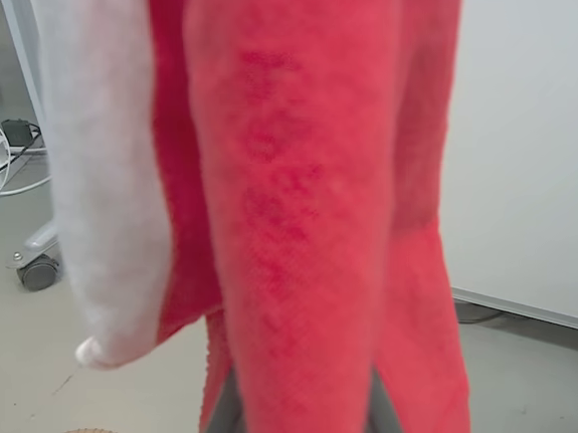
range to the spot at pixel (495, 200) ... 63.8 centimeters
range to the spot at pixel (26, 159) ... 124.8 centimeters
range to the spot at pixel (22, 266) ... 82.1 centimeters
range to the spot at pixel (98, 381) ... 68.8 centimeters
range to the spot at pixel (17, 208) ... 107.2 centimeters
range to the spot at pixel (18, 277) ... 88.4 centimeters
